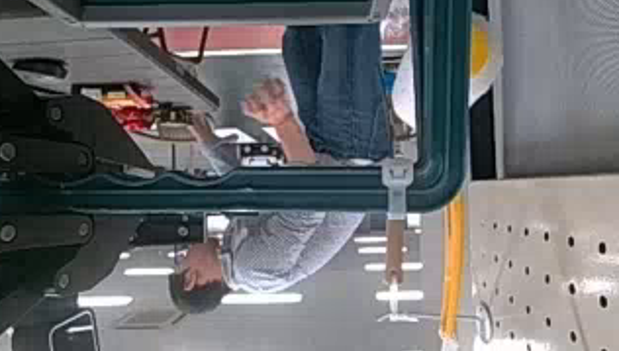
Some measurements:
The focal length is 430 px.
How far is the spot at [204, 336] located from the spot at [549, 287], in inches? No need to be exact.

about 160 in

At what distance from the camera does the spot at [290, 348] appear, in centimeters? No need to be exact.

about 375 cm

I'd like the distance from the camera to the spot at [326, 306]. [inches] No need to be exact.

about 158 in

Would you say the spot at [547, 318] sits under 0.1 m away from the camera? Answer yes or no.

no

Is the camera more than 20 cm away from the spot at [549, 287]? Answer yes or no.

yes

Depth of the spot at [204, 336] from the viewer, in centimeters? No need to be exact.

about 390 cm

